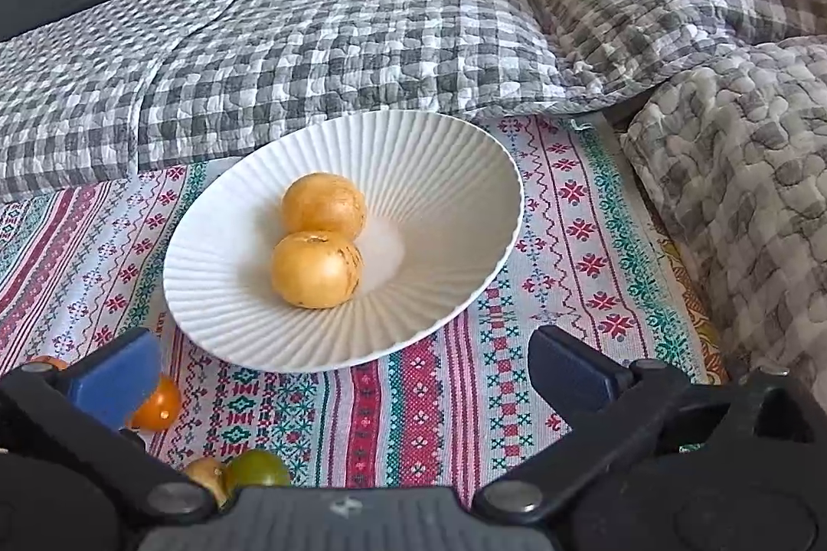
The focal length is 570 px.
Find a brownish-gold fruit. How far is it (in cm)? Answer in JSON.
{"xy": [316, 268], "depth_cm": 29.3}
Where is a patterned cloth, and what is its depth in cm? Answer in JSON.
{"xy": [801, 167], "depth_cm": 21.7}
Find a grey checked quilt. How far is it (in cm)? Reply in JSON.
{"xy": [456, 19], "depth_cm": 46.0}
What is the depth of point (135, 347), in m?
0.12
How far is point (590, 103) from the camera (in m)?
0.36
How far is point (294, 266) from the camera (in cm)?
29.6
